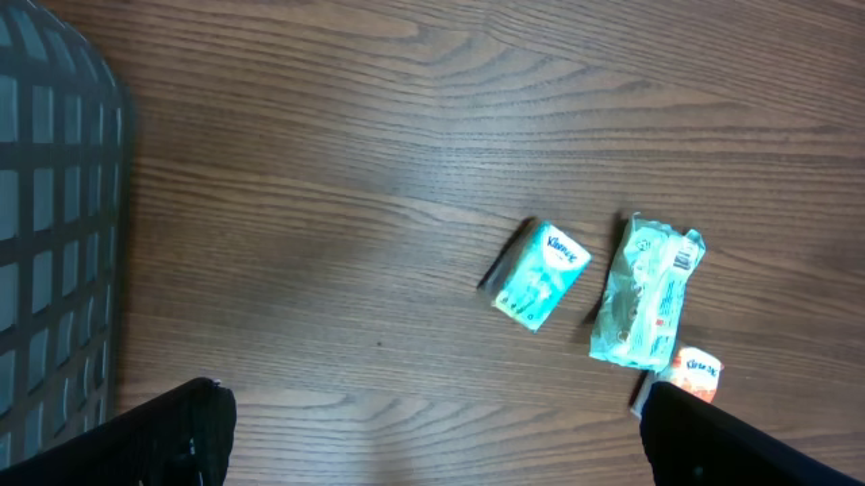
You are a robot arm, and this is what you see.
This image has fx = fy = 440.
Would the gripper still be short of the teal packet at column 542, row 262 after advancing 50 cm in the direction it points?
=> no
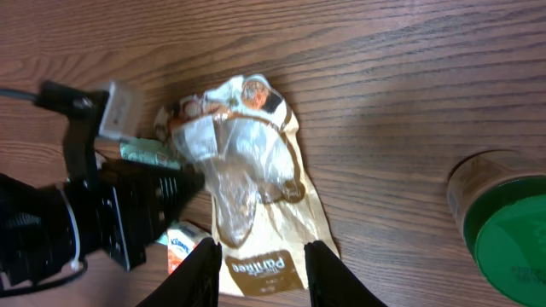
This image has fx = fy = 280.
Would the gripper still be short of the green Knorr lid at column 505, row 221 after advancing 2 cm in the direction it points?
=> yes
